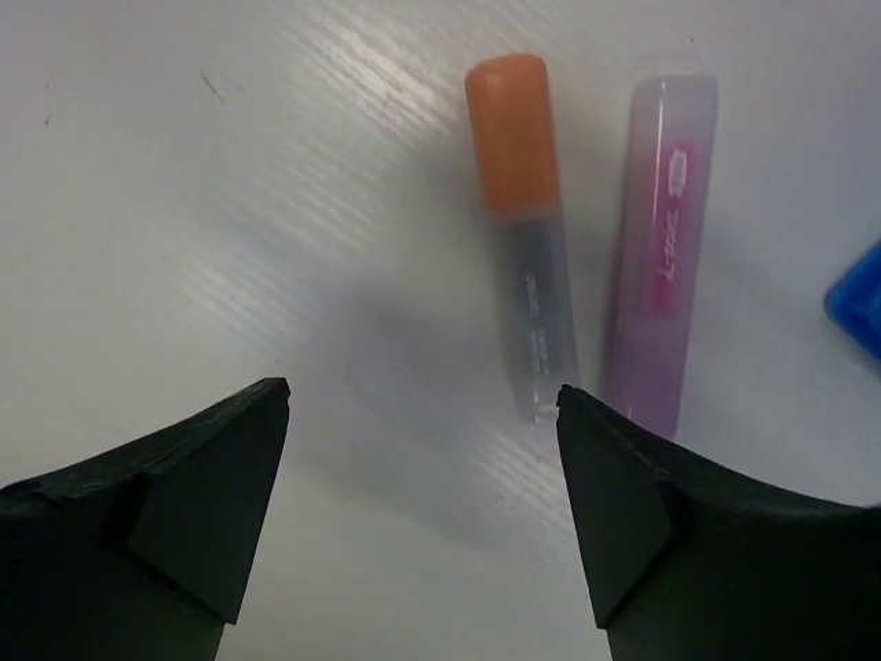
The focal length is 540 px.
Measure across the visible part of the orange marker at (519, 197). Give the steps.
True span ~ 12.3 cm
Opposite edges: (503, 56), (544, 418)
Apparent span = sqrt((544 - 503)**2 + (418 - 56)**2) = 364 px
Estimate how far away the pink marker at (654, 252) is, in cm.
17.0
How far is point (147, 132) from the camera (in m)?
0.178
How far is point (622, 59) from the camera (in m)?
0.165
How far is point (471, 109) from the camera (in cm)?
16.1
